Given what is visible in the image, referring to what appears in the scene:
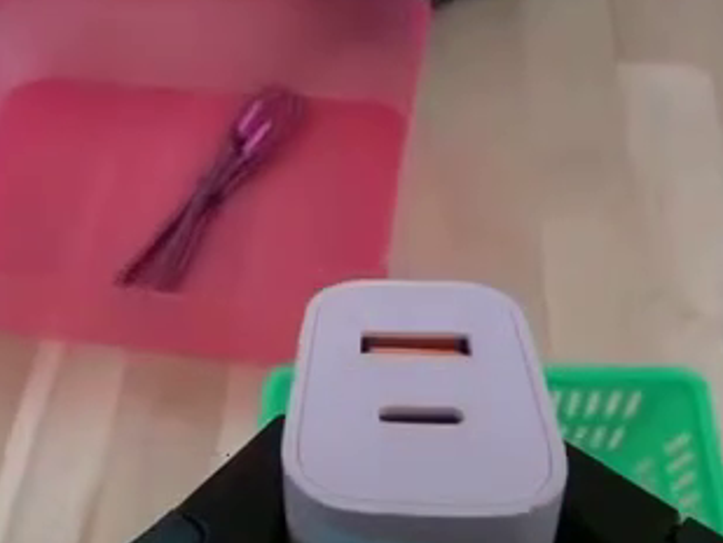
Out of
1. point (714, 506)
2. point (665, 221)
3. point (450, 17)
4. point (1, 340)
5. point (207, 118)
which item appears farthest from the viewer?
point (450, 17)

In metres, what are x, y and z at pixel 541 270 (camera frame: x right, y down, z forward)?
(0.083, 0.000, 0.359)

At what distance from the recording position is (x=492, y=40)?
17.65 inches

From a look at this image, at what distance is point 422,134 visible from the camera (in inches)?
16.12

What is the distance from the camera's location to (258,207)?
0.384 m

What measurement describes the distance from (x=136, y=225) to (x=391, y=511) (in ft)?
1.103

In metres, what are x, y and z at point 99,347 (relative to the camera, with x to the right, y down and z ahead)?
(-0.122, 0.035, 0.342)

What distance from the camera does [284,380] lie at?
10.51 inches

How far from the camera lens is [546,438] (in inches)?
2.92

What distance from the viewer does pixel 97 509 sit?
0.977 feet

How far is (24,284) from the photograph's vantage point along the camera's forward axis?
285 millimetres

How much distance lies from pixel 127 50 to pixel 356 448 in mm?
395

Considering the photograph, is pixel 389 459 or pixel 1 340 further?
pixel 1 340

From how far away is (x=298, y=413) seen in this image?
77mm

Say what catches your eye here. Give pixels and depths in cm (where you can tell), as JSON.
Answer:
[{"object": "pinkish-white charger block", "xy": [419, 445], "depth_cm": 7.3}, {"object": "maroon coiled cable", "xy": [223, 181]}, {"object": "green bin", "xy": [632, 431], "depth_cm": 28.6}]

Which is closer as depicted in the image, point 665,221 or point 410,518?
point 410,518

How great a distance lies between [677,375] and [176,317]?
0.185 meters

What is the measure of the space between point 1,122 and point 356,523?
1.388 feet
